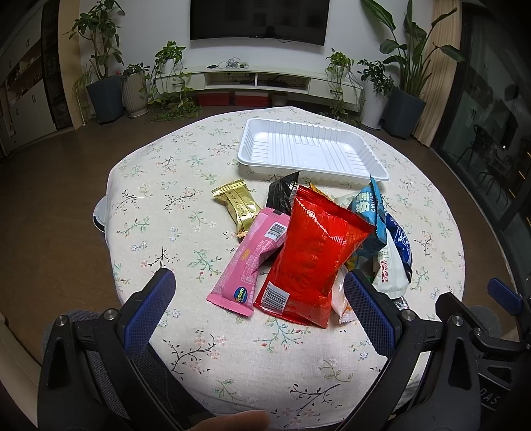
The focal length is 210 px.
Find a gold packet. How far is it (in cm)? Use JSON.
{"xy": [237, 207], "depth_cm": 25.7}
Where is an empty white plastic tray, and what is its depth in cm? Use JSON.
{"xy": [312, 149], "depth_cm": 41.5}
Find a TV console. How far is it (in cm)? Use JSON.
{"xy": [256, 80], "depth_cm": 160.2}
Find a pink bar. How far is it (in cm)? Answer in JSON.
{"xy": [252, 262], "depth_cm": 19.1}
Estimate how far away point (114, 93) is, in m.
1.49
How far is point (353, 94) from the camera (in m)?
1.60
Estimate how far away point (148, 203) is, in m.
0.28
